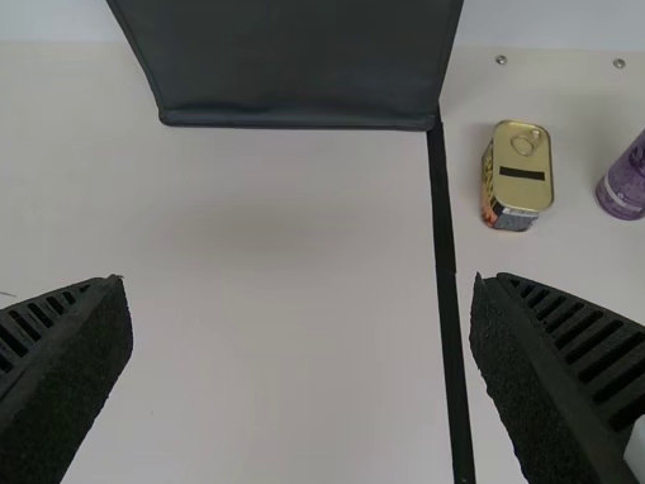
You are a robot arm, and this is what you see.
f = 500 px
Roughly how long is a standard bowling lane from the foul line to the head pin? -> About 18 metres (60 feet)
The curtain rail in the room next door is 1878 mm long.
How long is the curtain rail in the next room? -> The curtain rail in the next room is 1878 mm long.
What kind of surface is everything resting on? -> Things are resting on a plain, flat, whitish surface like a tabletop.
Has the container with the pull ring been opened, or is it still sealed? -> Still sealed
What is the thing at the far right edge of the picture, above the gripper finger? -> It's a purple cylindrical container, only partly in view.
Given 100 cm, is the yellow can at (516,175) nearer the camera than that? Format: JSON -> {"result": true}
